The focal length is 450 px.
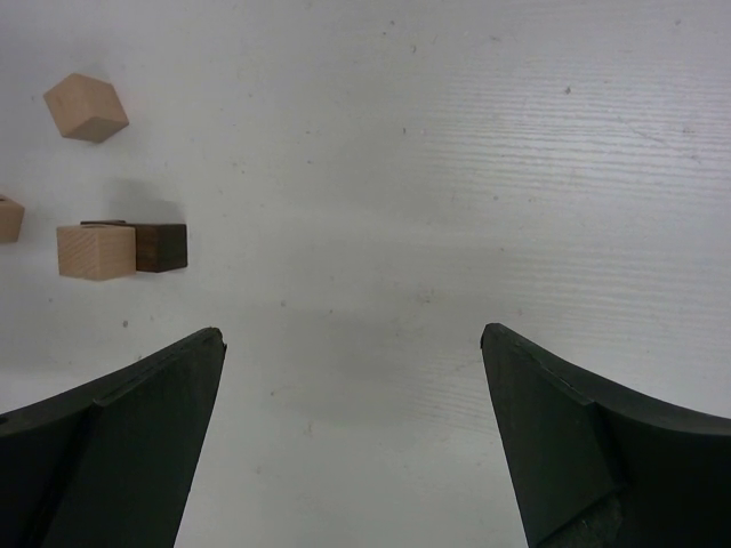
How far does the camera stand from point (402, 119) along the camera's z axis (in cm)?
25.3

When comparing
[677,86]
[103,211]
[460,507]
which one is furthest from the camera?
[103,211]

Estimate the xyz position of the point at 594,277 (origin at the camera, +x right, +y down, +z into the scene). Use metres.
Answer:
(0.121, 0.000, 0.239)

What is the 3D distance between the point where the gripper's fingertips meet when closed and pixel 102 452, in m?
0.081

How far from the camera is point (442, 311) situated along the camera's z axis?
26.4 cm

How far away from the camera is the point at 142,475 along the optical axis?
9.7 centimetres

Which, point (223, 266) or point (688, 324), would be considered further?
point (223, 266)

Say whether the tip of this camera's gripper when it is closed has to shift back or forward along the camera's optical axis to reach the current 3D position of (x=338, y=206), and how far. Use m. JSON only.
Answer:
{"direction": "forward", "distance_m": 0.122}

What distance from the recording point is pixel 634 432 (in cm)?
6.4

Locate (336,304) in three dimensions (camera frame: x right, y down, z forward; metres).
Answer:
(-0.020, 0.017, 0.281)

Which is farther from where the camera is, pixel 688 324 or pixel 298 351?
pixel 298 351

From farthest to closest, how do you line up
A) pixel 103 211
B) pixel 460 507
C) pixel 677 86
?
1. pixel 103 211
2. pixel 460 507
3. pixel 677 86

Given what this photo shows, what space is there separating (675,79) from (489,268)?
0.418 ft

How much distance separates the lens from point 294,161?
27.4cm

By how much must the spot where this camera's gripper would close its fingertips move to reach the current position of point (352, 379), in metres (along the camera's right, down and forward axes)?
(-0.005, 0.045, 0.137)

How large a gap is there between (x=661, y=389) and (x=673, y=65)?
0.164 m

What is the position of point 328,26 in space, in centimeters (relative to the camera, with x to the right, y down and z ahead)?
(-2.3, -14.3, 25.6)

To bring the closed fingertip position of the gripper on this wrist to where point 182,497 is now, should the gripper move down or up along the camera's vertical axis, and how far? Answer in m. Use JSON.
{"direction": "down", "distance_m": 0.038}

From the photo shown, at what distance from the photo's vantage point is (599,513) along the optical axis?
0.074 meters

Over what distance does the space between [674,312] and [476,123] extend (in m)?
0.143

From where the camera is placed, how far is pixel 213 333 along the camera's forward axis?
144 millimetres

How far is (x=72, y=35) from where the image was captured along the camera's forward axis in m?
0.302

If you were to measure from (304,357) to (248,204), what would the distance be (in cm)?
10.4

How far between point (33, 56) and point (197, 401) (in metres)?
0.324

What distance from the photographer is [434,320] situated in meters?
0.266

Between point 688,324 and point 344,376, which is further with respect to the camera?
point 344,376

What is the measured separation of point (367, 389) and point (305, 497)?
95mm
